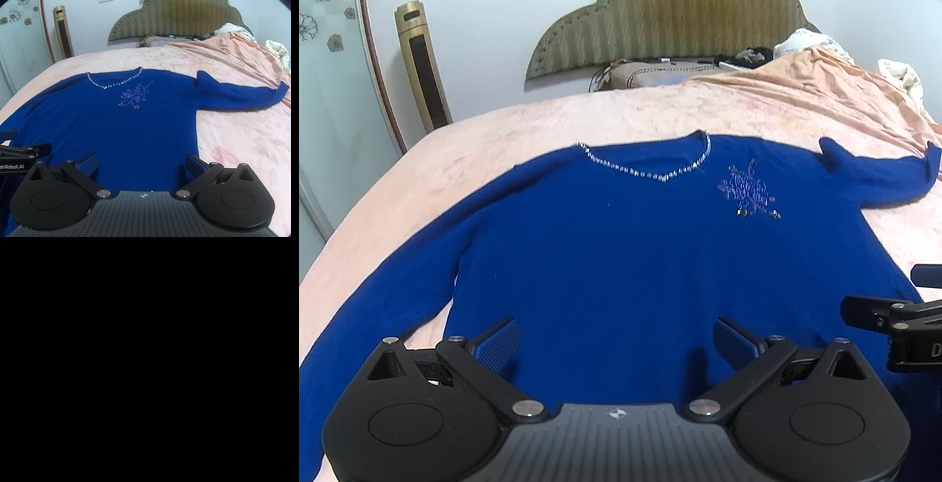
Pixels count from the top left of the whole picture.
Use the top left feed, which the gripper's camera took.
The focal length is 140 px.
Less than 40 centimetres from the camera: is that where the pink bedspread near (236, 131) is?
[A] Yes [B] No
A
